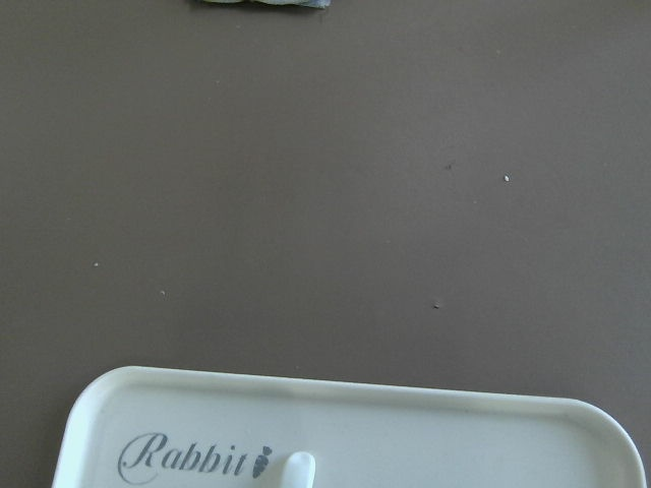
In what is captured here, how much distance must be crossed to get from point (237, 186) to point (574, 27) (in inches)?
10.77

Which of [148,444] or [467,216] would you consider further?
[467,216]

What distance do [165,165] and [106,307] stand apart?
0.334ft

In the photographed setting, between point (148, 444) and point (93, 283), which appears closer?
point (148, 444)

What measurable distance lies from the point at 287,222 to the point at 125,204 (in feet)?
0.358

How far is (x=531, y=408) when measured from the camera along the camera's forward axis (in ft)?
0.815

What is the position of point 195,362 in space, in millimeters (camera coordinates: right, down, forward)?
(-75, 69, 270)

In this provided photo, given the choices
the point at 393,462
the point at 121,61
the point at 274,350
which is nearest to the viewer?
the point at 393,462

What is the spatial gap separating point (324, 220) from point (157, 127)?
14.0 centimetres

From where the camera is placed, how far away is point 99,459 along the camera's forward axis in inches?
9.89

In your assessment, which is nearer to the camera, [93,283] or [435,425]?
[435,425]

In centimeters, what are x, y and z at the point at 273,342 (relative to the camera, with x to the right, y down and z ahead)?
(-3.1, 5.8, 27.3)

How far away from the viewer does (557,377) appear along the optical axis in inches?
10.31

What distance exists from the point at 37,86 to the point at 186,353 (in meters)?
0.240

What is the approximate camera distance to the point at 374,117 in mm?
328

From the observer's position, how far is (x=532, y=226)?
0.968 feet

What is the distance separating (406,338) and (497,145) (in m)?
0.145

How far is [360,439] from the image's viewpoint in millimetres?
247

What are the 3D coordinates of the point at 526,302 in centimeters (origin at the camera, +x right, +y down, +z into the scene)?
(11.8, 3.5, 27.8)

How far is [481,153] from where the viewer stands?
1.032ft

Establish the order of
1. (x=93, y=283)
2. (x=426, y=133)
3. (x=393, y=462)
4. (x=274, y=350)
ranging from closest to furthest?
(x=393, y=462) < (x=274, y=350) < (x=93, y=283) < (x=426, y=133)

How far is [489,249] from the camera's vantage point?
0.290 metres

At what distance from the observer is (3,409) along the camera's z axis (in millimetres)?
267
